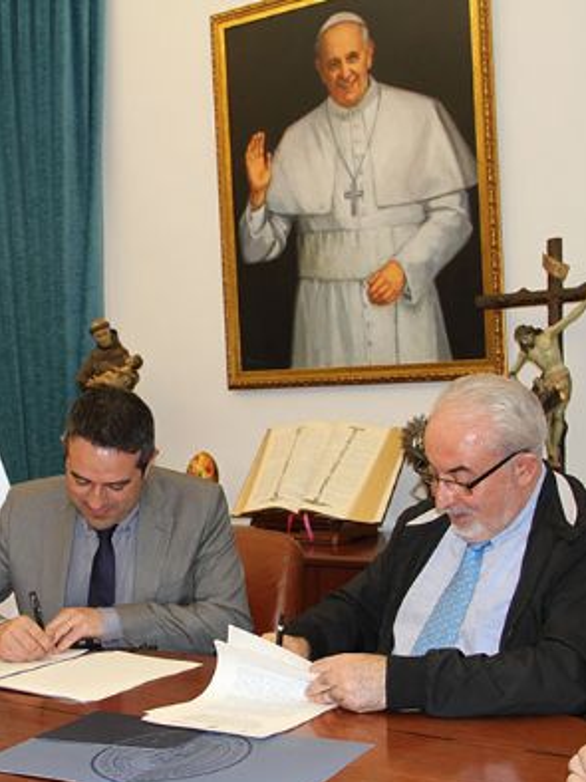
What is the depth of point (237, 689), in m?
2.156
